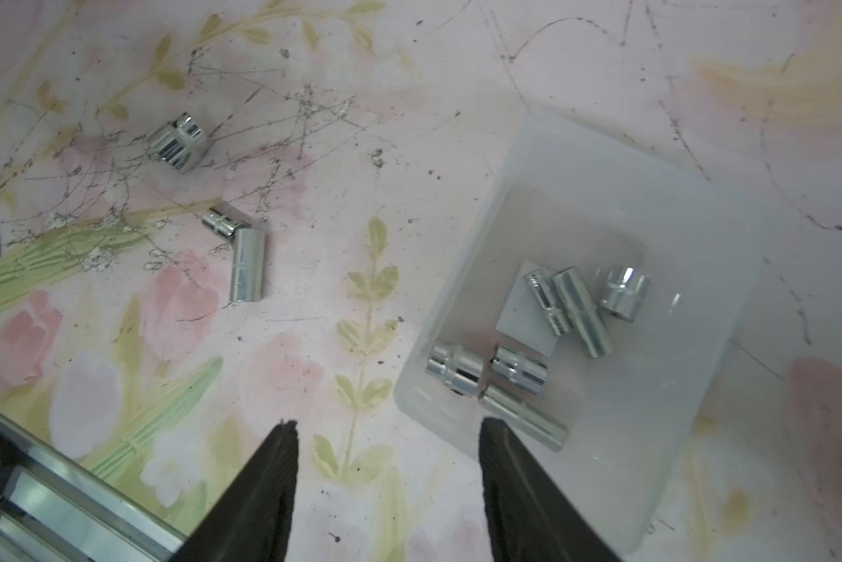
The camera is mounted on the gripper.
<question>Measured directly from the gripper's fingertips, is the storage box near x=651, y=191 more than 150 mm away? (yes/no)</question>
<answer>yes</answer>
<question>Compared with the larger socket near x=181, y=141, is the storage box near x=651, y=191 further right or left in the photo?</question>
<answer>right</answer>
